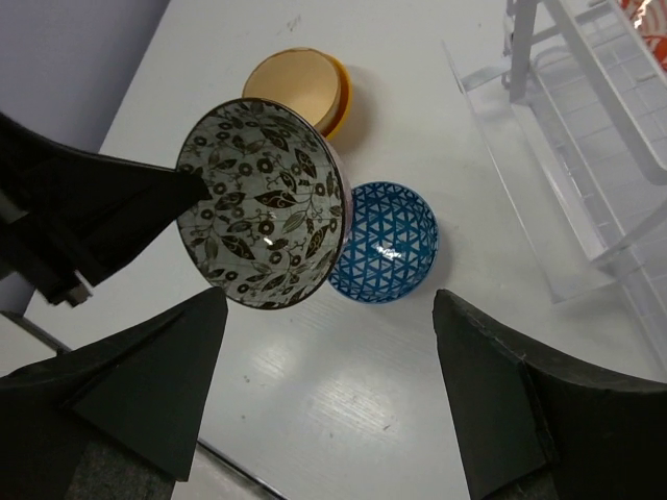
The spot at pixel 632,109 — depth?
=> Depth: 38.0 cm.
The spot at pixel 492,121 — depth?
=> Depth: 42.9 cm.
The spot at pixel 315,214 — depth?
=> Depth: 26.3 cm.
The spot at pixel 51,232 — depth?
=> Depth: 18.9 cm.
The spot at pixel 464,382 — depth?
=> Depth: 10.9 cm.
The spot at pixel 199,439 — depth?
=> Depth: 46.5 cm.
